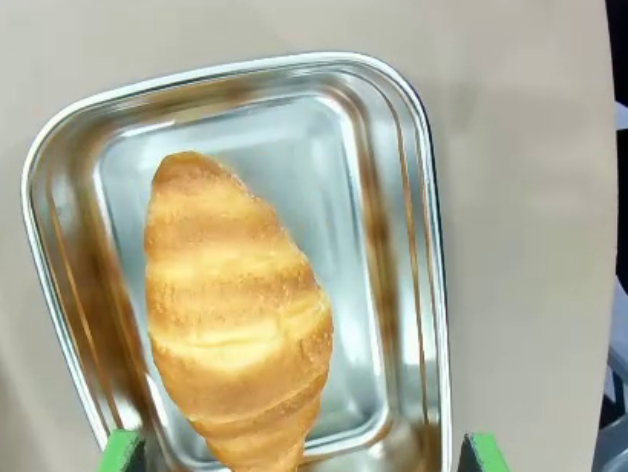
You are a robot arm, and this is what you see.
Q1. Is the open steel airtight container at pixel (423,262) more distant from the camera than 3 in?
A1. Yes

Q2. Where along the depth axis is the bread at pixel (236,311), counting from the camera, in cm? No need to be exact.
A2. 18 cm

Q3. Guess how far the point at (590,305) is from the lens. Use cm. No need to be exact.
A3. 27 cm

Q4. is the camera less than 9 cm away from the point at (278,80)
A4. No

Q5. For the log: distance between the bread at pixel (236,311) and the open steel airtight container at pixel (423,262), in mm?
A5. 66 mm

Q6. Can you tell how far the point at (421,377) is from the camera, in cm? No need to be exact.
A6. 21 cm

